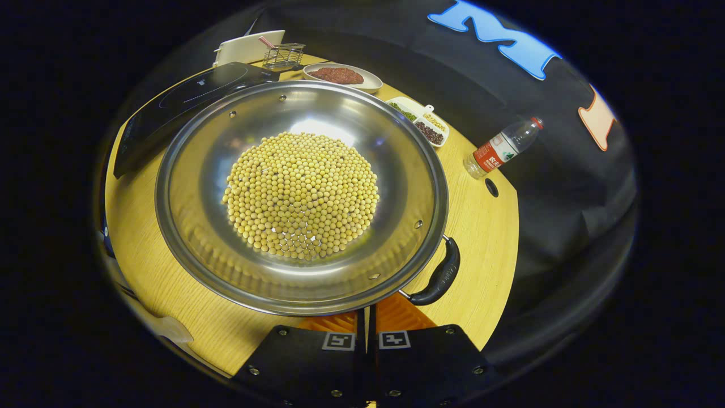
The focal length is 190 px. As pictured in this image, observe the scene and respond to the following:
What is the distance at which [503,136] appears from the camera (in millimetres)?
252

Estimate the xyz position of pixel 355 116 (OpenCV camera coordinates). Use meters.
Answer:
(-0.009, -0.124, 0.194)

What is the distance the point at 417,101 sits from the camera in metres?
0.44

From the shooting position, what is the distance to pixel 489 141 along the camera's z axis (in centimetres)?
29.0

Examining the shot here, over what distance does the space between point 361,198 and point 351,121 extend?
109 millimetres

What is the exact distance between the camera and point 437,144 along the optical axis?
32.1cm

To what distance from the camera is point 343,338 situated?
0.06 meters

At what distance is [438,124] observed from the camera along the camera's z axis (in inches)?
14.84

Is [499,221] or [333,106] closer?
[333,106]

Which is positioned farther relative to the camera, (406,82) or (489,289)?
(406,82)

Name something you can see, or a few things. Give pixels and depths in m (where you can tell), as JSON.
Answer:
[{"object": "counter", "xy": [481, 238], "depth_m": 0.272}, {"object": "soybean-filled pot", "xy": [300, 195]}]

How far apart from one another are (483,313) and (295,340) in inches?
11.77

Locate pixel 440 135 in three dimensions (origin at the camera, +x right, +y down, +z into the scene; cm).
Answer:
(17.0, -18.1, 35.0)

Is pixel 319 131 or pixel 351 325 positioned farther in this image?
pixel 319 131

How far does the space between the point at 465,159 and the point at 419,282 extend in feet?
1.05

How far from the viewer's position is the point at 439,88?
1.206 ft

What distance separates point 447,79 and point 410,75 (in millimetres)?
110

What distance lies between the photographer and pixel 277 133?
0.18m
